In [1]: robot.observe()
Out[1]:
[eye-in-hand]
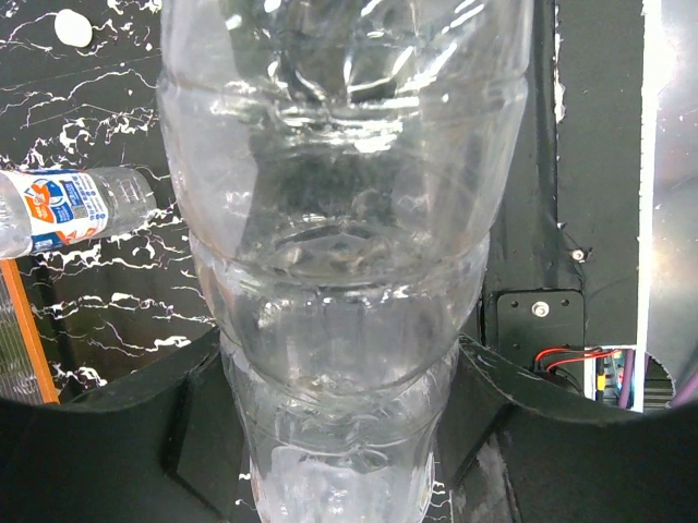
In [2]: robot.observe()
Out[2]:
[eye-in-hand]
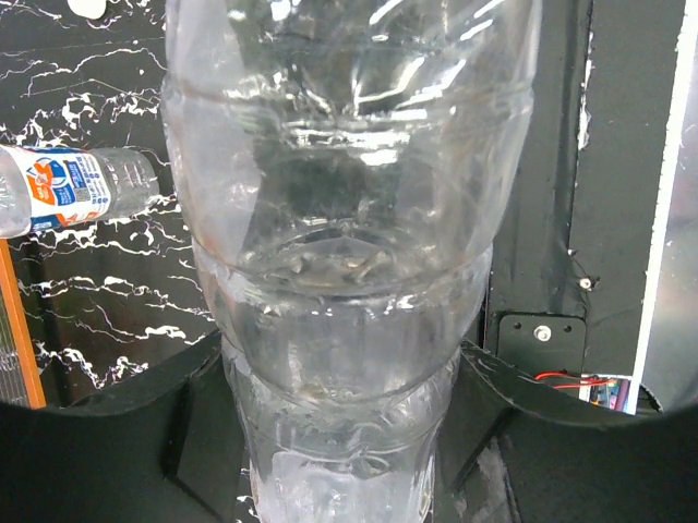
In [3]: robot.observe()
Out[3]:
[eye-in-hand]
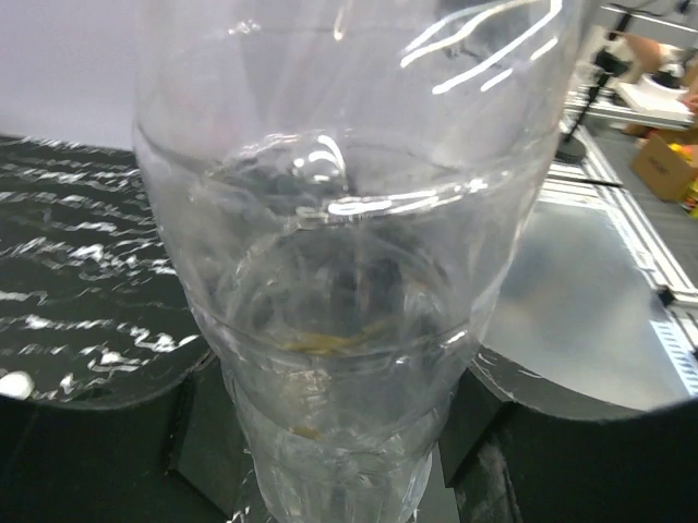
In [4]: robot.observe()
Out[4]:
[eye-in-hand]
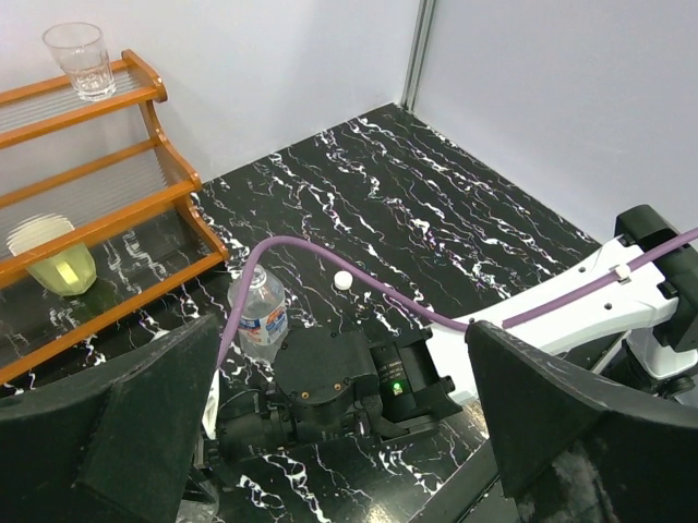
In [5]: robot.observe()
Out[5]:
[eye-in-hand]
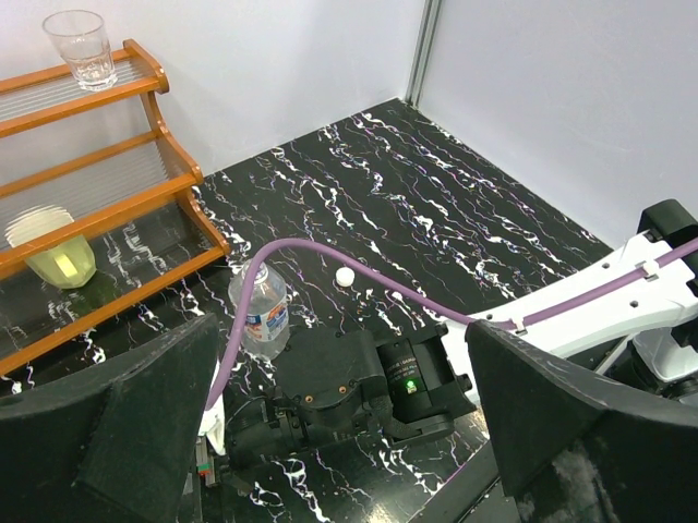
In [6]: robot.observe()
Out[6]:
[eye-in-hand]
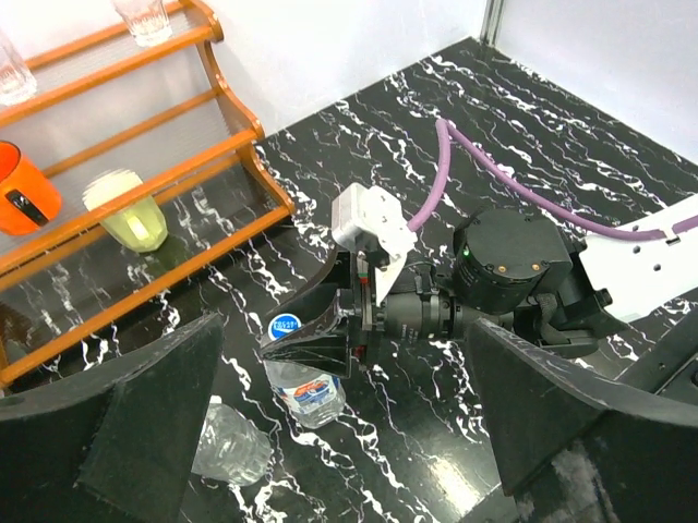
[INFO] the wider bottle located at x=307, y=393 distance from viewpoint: 0.418 meters
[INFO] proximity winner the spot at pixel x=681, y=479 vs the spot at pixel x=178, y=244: the spot at pixel x=681, y=479
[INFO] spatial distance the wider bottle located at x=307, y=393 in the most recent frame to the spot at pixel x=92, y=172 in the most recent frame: 0.471 meters
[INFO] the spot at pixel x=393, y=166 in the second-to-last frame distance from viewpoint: 0.931 meters
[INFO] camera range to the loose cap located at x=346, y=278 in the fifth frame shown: 0.733 meters
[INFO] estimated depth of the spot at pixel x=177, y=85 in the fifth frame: 0.691 meters
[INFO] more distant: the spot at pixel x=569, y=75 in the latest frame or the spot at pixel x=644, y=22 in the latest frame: the spot at pixel x=569, y=75 in the latest frame
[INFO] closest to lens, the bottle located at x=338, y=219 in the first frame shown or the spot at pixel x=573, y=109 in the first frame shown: the bottle located at x=338, y=219 in the first frame shown
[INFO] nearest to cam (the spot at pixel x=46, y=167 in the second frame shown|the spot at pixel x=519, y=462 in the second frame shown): the spot at pixel x=519, y=462 in the second frame shown
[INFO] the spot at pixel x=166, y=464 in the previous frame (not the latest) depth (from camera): 0.107 meters
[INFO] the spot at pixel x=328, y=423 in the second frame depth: 0.087 meters
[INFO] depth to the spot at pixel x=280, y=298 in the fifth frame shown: 0.538 meters
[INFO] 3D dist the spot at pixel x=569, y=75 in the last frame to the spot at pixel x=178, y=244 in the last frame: 0.852 meters
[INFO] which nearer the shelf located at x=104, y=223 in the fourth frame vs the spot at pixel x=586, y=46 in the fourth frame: the shelf located at x=104, y=223 in the fourth frame
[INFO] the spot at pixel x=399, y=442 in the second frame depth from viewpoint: 0.093 meters
